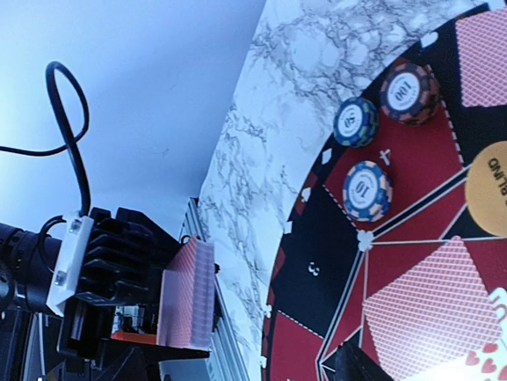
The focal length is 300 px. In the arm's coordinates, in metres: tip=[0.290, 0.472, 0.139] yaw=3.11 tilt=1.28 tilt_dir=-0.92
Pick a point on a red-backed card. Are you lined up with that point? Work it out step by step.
Red-backed card: at (433, 316)
Spot straight below the gripper: (432, 328)
Offset right in the picture ≈ 0.002 m
Offset up in the picture ≈ 0.007 m
Picture right, in the arm's axes = (cos(yaw), sin(yaw)) = (cos(3.11), sin(3.11)) = (-1.000, 0.032)
Picture up, in the arm's axes = (-sin(yaw), cos(yaw)) = (-0.032, -1.000)
Move = offset right · picture right + offset up · picture up = 0.002 · (-1.000, 0.032) + 0.007 · (-0.032, -1.000) = (-0.002, -0.007) m
New position = tip + move = (0.290, 0.472) + (-0.002, -0.007) = (0.288, 0.465) m
Distance to move = √((-0.002)² + (-0.007)²) = 0.007 m
Lined up (within 0.02 m)? 0.007 < 0.02, so yes
